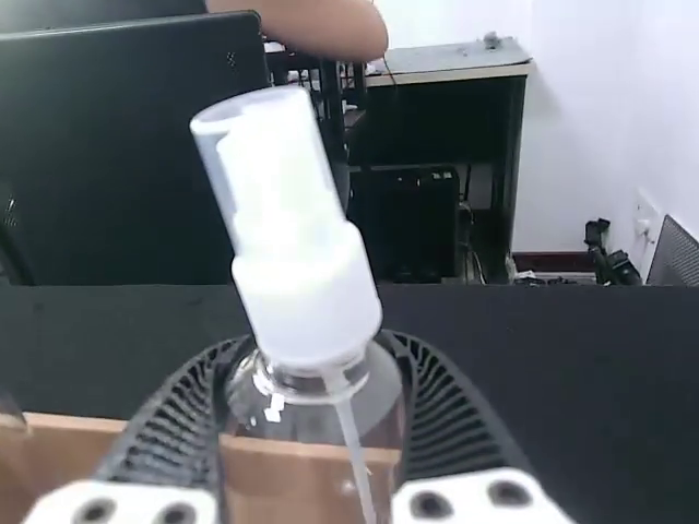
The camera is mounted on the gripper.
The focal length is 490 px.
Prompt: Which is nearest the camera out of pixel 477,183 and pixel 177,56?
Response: pixel 177,56

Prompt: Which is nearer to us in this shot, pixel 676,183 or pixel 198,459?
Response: pixel 198,459

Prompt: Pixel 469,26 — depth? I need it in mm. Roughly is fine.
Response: 1483 millimetres

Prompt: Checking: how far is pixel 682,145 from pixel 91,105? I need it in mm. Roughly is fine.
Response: 1036 millimetres

